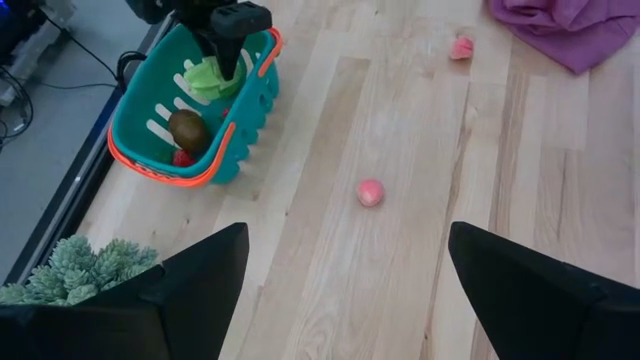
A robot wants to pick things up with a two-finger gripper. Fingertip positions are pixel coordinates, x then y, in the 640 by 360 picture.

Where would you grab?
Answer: [[349, 198], [392, 193]]

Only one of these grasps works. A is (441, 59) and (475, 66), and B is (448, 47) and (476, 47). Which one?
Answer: B

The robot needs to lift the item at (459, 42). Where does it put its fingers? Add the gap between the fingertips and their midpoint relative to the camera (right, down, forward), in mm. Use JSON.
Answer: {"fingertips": [[445, 48], [479, 54]], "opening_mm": 47, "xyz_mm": [196, -185, 451]}

